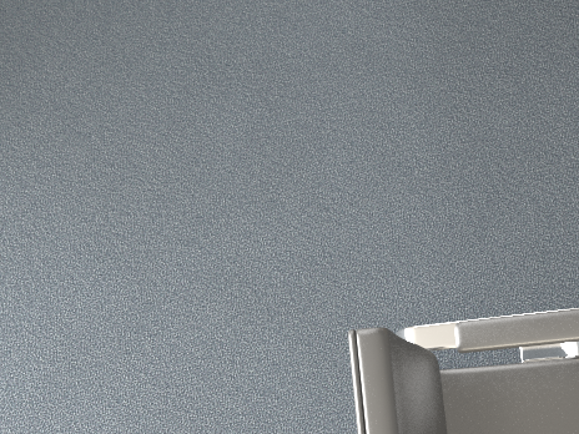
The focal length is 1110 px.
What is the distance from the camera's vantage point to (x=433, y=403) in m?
1.60

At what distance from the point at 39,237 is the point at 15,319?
0.19m

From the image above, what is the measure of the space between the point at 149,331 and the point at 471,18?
1052 mm

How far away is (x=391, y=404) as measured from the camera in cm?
137

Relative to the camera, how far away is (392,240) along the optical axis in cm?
250

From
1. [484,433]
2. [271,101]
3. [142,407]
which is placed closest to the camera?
[484,433]

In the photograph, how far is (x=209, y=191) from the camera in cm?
251

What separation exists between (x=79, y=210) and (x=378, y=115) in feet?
2.37

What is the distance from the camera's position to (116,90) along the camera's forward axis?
8.42ft

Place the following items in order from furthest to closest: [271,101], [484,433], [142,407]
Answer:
[271,101] → [142,407] → [484,433]

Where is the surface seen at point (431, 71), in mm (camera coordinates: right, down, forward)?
(329, -340, 2598)

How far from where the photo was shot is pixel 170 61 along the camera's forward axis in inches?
102

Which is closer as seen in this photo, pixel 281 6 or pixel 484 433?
pixel 484 433

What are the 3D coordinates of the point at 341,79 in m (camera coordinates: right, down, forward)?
(0.12, -0.32, 2.59)

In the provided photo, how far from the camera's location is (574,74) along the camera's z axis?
8.55ft

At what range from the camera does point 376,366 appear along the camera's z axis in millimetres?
1377

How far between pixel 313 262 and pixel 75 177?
0.58 metres

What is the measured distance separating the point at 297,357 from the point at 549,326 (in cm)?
84

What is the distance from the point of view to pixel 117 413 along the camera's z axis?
7.81 ft

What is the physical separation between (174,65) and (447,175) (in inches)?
26.9

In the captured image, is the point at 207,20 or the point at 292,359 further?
the point at 207,20

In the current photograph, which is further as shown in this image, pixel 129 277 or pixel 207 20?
pixel 207 20

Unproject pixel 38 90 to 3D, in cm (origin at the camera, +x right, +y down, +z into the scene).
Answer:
(-59, -30, 256)
